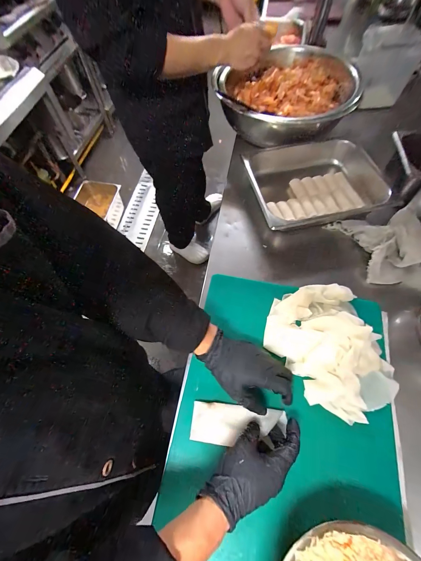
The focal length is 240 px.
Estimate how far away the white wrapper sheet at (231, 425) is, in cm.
39.2
